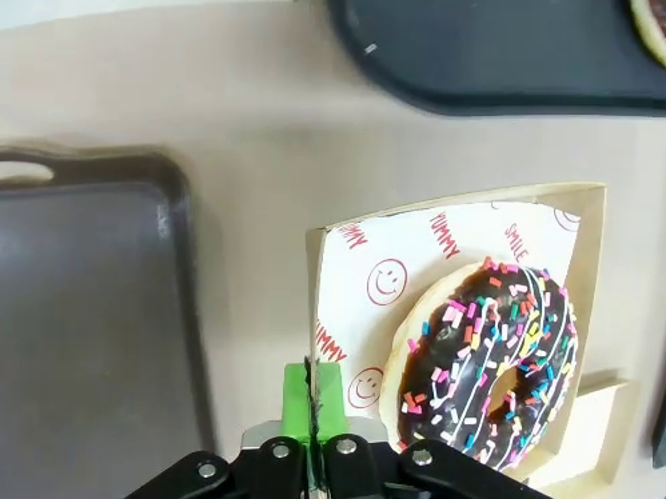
Q: Would the sprinkled chocolate donut seen at x=467, y=324 be farther from the viewpoint than the spot at pixel x=583, y=112? True or false?
A: False.
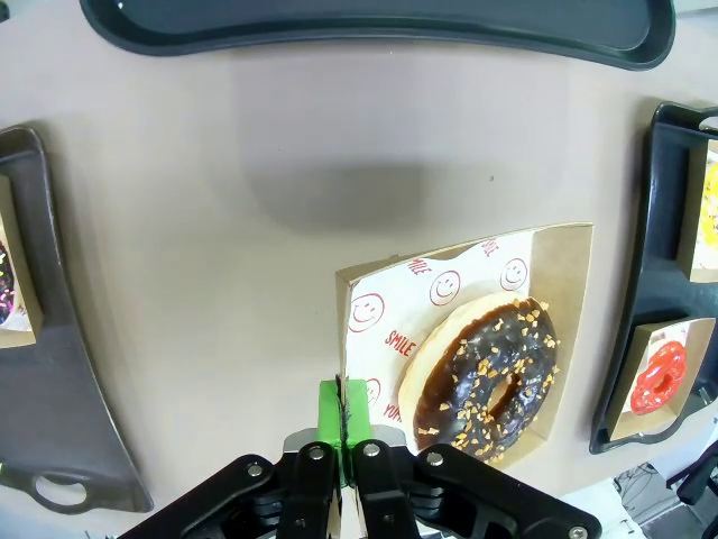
Q: Would the chocolate donut seen at x=485, y=380 be farther from the viewpoint than the spot at pixel x=635, y=356? True or false?
A: False.
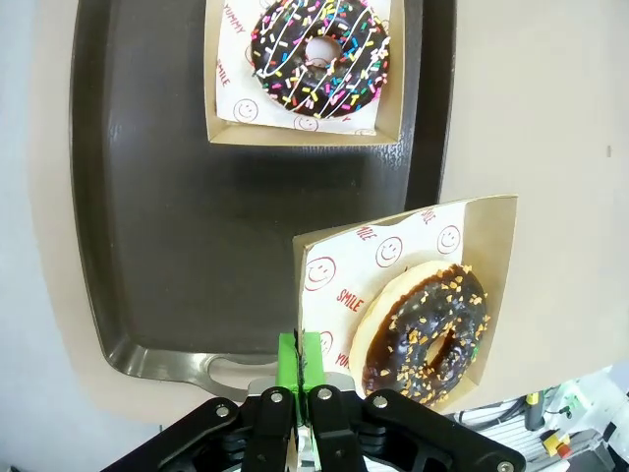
Q: Would the cardboard box seen at x=482, y=221 be farther from the viewpoint than the brown tray seen at x=176, y=196? True or false?
A: False.
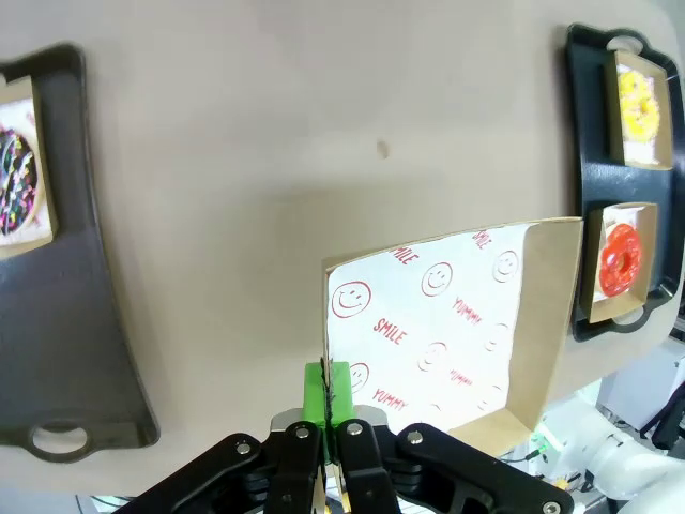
Q: Would the box seen at x=451, y=322 be farther from the viewpoint than the spot at pixel x=451, y=23? True or false?
A: False.
